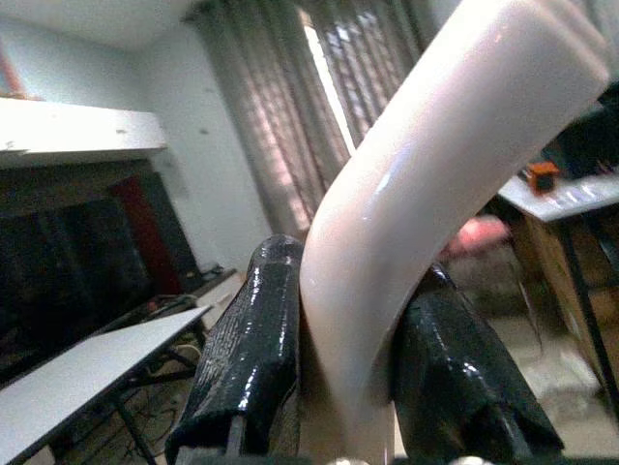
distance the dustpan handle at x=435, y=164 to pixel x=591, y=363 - 1318 millimeters
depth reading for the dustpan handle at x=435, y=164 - 60 millimeters
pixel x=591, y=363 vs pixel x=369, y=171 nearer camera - pixel x=369, y=171
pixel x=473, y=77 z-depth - 59 millimeters
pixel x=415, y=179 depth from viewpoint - 61 millimeters
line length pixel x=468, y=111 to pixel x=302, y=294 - 40 millimeters
